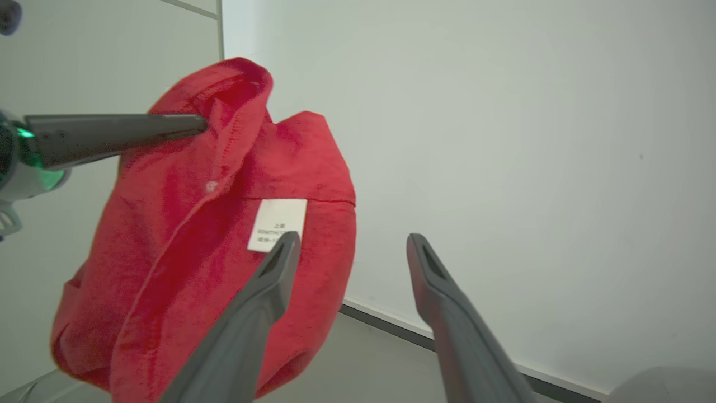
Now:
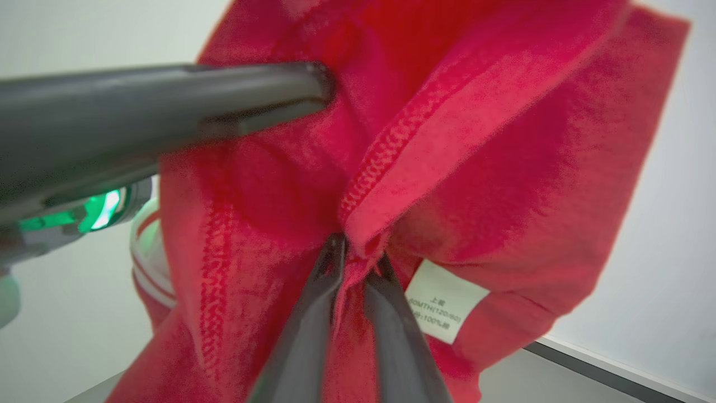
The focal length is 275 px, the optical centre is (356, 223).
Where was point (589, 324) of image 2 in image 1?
hidden
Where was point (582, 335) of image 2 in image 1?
hidden
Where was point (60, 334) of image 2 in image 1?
out of view
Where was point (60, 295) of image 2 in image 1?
out of view
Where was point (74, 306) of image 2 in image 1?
out of view
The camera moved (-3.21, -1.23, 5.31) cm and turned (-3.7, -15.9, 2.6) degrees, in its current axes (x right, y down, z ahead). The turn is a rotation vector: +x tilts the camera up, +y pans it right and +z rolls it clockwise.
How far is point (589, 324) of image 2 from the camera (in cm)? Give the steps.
In image 1: hidden, so can't triangulate
Depth ≈ 61.1 cm
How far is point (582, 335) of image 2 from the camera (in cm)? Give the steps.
In image 1: hidden, so can't triangulate
Depth ≈ 62.7 cm
